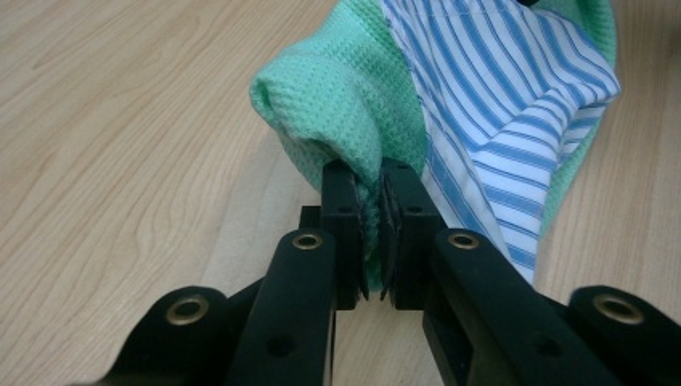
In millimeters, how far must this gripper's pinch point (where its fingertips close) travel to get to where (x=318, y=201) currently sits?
56

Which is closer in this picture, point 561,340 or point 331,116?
point 561,340

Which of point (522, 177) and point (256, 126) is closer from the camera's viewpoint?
point (522, 177)

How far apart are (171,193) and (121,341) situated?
6.7cm

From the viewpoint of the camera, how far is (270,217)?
0.531 feet

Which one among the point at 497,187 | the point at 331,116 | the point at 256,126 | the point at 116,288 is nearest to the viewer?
the point at 331,116

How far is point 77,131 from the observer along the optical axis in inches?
7.49

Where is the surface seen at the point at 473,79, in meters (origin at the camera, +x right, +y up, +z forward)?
(0.049, 0.042, 0.127)

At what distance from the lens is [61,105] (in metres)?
0.199

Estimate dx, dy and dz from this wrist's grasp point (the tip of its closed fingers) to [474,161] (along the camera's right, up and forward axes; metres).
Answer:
(0.037, 0.013, 0.011)

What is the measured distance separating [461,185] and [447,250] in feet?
0.169

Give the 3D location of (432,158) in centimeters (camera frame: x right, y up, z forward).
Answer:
(3.2, 1.2, 12.0)

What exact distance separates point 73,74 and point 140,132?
0.230ft

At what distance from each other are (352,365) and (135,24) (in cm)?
24.6

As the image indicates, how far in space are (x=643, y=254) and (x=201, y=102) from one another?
226 millimetres

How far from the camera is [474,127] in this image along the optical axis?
0.418 ft

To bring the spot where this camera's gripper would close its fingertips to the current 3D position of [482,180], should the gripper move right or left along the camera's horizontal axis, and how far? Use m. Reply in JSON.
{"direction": "right", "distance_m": 0.038}

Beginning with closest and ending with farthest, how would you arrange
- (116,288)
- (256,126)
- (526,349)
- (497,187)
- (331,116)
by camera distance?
(526,349) < (331,116) < (497,187) < (116,288) < (256,126)

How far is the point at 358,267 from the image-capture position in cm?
8.3

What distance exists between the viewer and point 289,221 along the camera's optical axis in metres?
0.161

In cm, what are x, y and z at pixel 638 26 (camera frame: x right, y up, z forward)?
(18.0, 10.1, 21.0)

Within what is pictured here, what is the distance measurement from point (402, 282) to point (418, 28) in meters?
0.087

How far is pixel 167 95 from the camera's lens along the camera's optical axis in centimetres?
20.0

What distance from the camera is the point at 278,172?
0.567 ft

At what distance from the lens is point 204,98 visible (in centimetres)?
19.8

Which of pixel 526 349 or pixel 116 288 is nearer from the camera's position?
pixel 526 349

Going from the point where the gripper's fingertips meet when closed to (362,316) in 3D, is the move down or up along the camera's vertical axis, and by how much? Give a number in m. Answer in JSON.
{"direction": "down", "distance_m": 0.047}
